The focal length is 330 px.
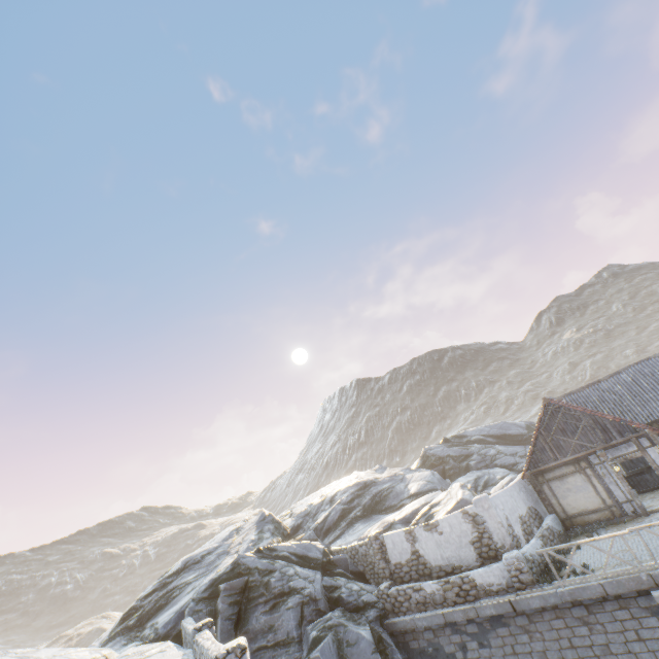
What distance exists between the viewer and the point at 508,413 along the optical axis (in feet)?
250

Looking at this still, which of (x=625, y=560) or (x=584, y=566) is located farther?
(x=584, y=566)

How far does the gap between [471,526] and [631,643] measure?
5.45m

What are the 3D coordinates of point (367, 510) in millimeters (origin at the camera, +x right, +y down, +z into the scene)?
(3051, 14671, 26750)

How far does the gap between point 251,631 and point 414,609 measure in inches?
291

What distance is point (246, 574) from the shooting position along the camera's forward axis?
656 inches

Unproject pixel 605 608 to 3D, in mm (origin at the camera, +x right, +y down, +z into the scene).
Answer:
(9092, 9160, 10836)

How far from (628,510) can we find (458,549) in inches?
319

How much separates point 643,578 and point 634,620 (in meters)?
1.35

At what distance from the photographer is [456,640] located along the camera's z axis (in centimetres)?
1314

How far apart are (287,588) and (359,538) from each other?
24.6ft

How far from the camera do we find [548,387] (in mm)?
77812

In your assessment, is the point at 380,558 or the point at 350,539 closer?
the point at 380,558

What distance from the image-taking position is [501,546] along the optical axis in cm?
1377

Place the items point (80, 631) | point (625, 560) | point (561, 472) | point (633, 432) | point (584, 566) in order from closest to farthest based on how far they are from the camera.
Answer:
point (625, 560), point (584, 566), point (633, 432), point (561, 472), point (80, 631)

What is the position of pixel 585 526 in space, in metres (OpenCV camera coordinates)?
(12.22, 9.42, 15.74)

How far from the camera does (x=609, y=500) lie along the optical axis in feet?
51.1

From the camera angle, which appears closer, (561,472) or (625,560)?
(625,560)

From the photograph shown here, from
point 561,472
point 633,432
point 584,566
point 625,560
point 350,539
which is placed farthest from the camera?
point 350,539

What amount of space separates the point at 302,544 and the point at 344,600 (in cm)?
408

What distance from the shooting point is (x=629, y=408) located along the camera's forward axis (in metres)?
19.5

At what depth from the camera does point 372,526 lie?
2275cm

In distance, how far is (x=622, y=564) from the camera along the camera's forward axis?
11445mm
